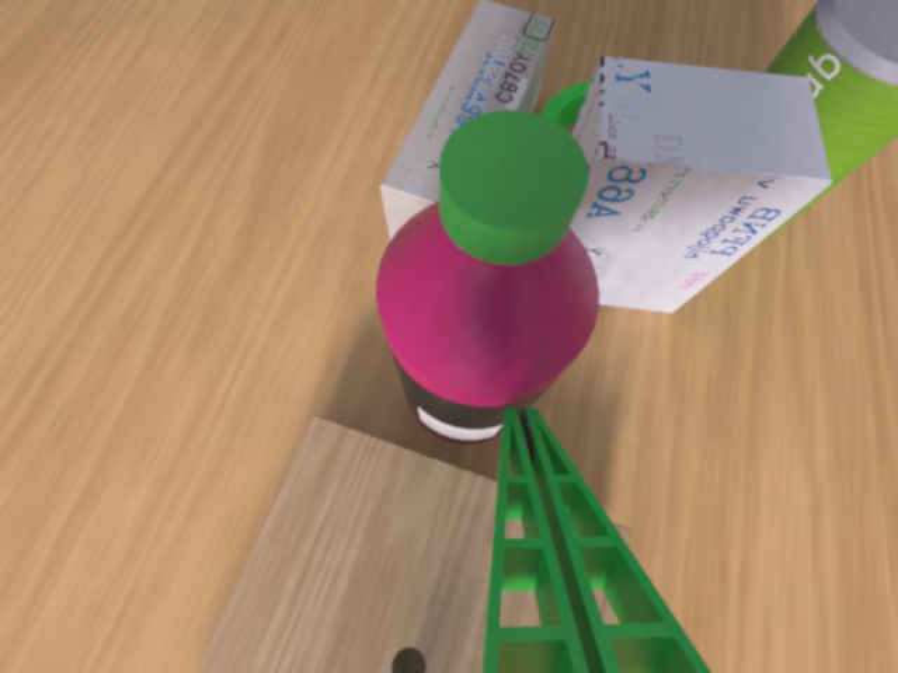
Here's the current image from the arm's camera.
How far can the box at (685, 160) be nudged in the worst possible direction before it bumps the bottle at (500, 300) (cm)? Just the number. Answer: 3.2
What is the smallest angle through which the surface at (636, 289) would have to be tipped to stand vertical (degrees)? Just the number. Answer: 0
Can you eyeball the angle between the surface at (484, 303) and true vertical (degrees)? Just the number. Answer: 32
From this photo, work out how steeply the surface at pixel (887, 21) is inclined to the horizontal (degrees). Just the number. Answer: 0
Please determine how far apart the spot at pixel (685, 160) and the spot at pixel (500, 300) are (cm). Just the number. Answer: 10.4
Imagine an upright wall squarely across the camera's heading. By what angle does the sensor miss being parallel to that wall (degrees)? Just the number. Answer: 70
